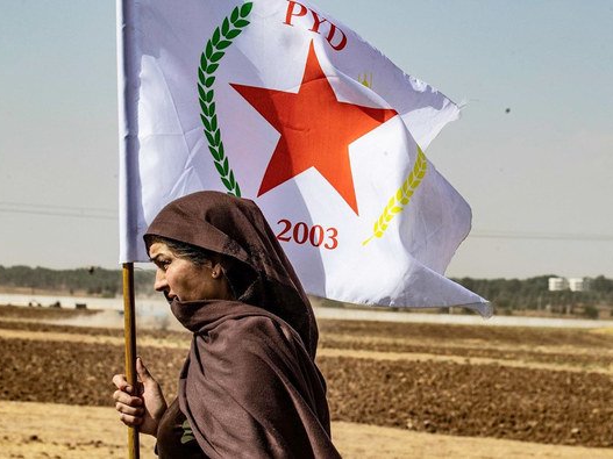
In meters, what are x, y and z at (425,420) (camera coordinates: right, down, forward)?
(1.74, 2.80, 18.99)

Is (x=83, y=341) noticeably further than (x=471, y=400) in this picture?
Yes

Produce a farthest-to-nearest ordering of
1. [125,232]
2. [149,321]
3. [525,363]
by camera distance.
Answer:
[149,321]
[525,363]
[125,232]

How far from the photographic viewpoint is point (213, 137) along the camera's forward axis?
4.67 metres

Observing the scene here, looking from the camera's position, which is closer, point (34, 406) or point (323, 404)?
point (323, 404)

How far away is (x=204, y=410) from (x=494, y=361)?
36.3 m

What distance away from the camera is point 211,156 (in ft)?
15.3

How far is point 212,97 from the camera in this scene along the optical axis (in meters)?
4.72

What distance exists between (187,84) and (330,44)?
0.77m

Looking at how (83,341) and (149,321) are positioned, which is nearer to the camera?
(83,341)

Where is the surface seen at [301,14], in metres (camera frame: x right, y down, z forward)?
(-0.02, -0.85, 5.09)

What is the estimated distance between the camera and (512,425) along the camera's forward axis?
18479 mm

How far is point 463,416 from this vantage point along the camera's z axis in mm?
19312

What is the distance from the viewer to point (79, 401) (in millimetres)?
19720

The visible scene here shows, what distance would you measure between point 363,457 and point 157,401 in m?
11.5

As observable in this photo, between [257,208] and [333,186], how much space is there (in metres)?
1.96

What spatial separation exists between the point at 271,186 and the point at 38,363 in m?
22.8

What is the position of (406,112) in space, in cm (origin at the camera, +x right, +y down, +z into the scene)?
(41, -49, 536)

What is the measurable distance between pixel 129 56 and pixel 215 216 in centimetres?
173

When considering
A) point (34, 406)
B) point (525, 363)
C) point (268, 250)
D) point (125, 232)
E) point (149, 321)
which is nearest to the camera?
point (268, 250)

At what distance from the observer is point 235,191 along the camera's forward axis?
184 inches

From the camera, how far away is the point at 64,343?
1437 inches

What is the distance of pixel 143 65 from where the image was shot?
4541 mm
